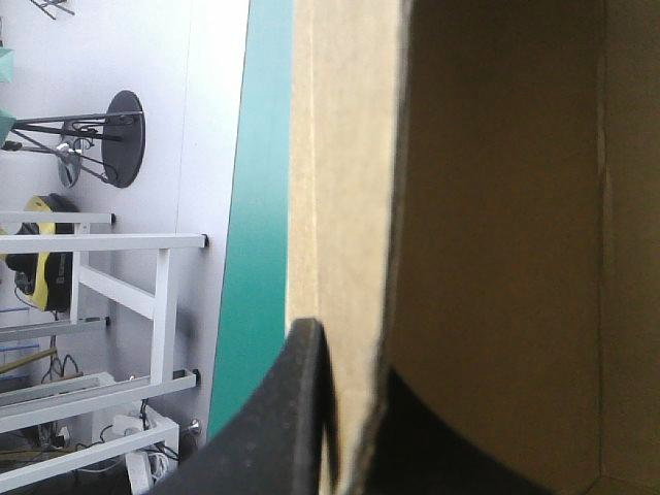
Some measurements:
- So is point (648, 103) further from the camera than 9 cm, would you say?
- Yes
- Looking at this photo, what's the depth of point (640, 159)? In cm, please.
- Close to 21.9 cm.
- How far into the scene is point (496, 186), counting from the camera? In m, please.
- It's about 0.203 m away.
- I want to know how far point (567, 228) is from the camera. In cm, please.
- Approximately 21.9 cm.
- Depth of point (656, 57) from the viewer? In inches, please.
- 8.5 in, roughly.
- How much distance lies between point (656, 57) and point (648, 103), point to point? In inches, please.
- Estimated: 0.8 in.
